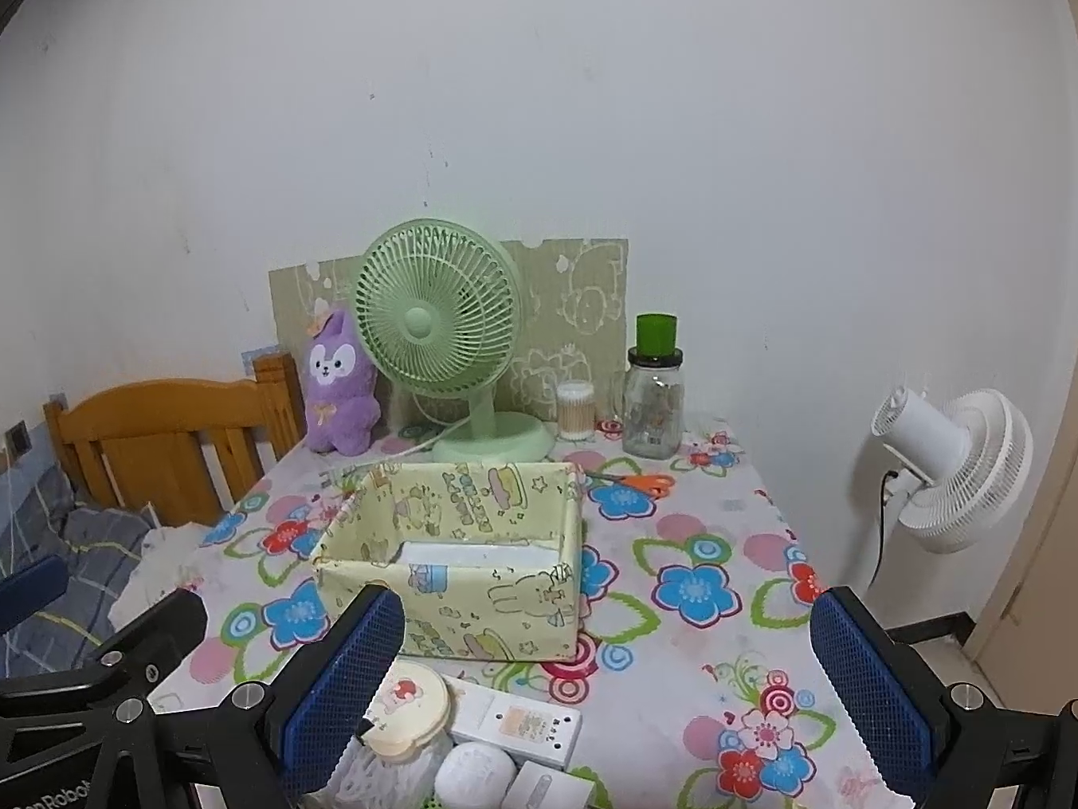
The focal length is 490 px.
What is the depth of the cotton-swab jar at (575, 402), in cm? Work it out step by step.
True span ≈ 8.6 cm
Edge pixels: (575, 380), (577, 440)
Span in the image = √((577 − 575)² + (440 − 380)²) = 60 px
Depth = focal length × true span ÷ span in the image = 490 × 8.6 ÷ 60 = 70.2 cm
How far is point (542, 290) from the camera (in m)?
0.701
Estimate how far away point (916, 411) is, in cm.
63.2
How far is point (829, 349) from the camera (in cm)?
75.6
